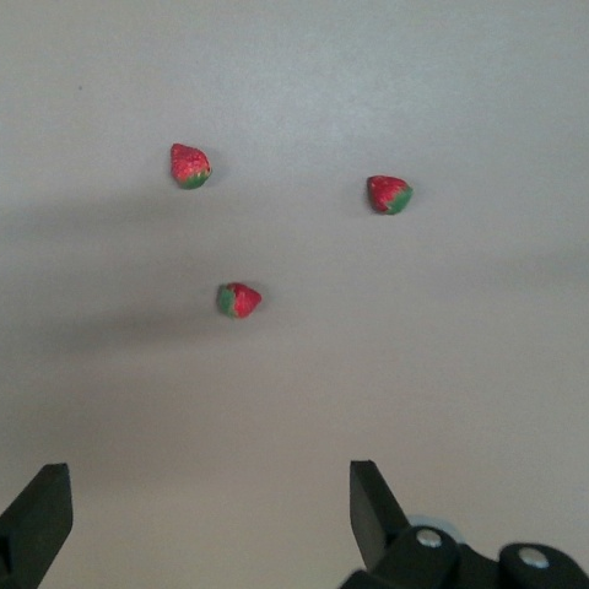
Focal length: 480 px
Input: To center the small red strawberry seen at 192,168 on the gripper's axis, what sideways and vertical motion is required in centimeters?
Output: 2.8 to the left, 13.7 up
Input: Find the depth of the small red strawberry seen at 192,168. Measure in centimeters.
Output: 38.5
